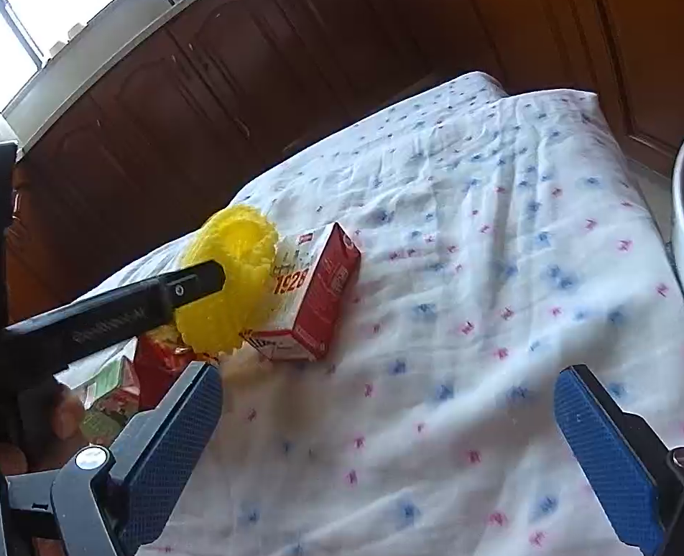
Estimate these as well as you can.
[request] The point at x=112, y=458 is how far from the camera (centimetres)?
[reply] 7.7 centimetres.
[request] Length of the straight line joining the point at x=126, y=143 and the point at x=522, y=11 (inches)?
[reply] 51.4 inches.
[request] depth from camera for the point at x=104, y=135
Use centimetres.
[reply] 133.7 centimetres.
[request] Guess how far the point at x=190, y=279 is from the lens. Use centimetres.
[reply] 21.8 centimetres.
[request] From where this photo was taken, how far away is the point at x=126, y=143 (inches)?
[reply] 54.2 inches.
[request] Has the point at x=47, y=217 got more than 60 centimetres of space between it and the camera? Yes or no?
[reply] Yes.
